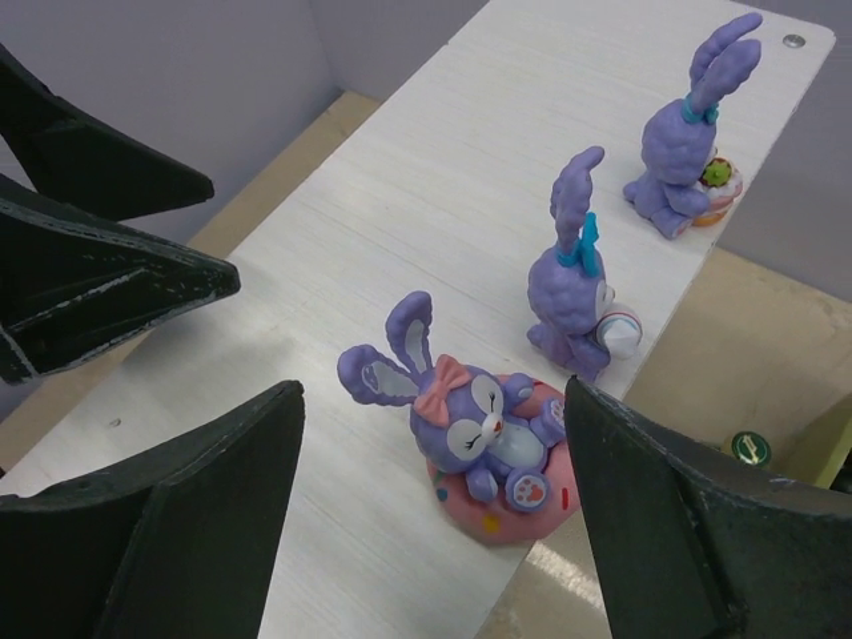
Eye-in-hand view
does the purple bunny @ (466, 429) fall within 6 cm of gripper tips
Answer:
Yes
